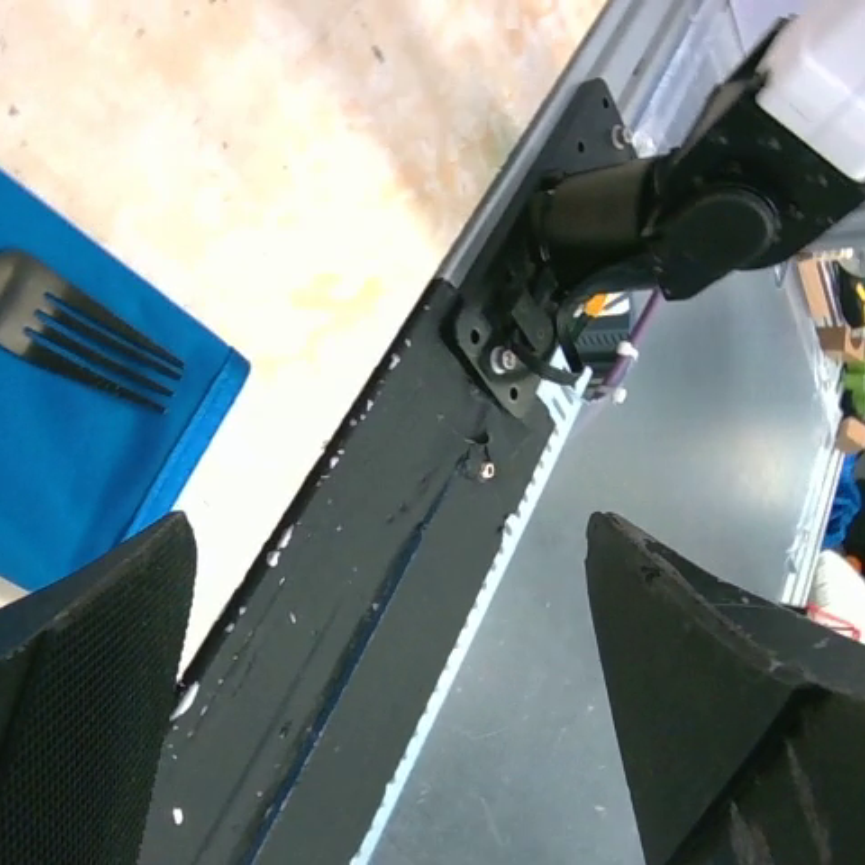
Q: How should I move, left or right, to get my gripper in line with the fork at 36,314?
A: left
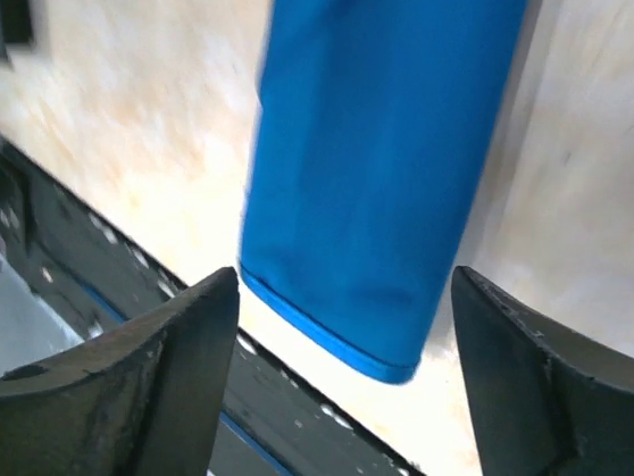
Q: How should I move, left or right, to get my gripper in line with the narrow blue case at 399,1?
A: right
